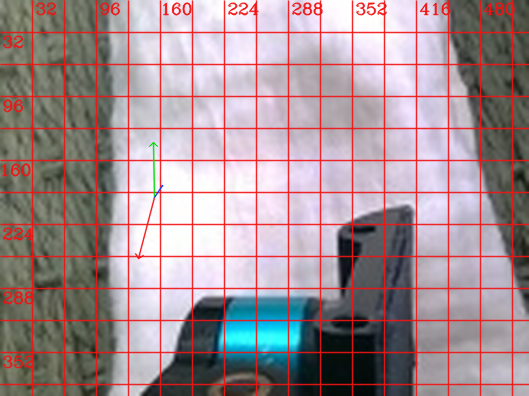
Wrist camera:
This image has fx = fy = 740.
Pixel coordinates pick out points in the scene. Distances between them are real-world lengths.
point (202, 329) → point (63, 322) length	0.08 m
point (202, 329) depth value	0.08 m
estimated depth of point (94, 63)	0.17 m
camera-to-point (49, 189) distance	0.17 m
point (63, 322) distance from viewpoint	0.16 m
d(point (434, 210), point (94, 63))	0.08 m
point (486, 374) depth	0.14 m
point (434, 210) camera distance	0.15 m
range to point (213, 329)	0.08 m
